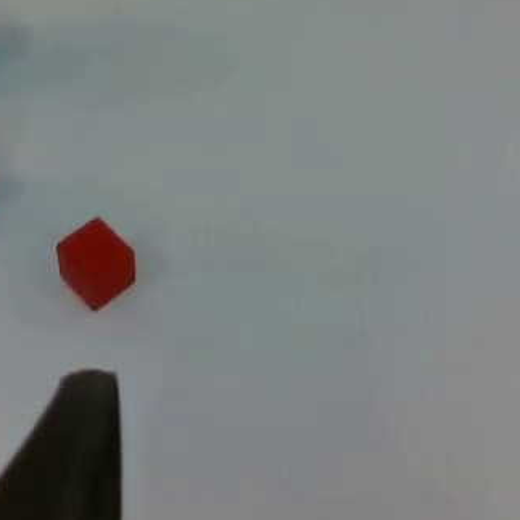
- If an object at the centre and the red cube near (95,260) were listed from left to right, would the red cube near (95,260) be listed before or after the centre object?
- before
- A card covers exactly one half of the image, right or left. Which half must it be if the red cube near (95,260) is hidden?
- left
